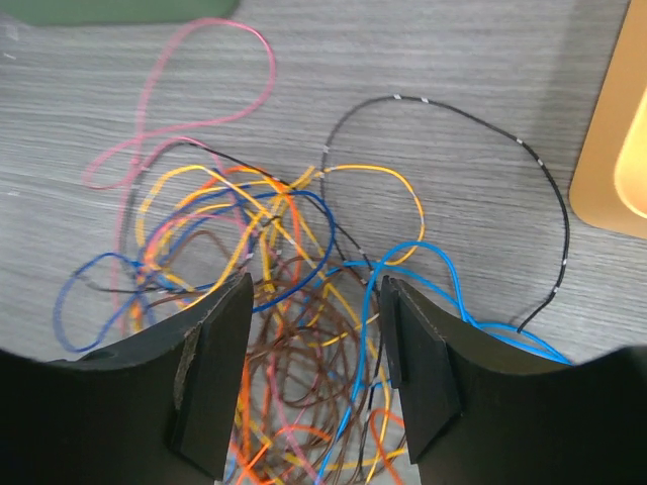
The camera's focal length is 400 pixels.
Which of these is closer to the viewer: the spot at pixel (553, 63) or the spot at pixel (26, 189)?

The spot at pixel (553, 63).

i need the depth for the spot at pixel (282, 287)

21.9 cm.

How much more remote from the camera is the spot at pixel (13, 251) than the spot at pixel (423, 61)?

8.5 cm.

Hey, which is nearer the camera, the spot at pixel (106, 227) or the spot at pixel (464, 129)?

The spot at pixel (464, 129).

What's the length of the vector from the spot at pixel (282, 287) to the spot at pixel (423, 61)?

14.0 cm.

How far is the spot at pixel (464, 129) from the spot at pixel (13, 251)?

31.5 cm.

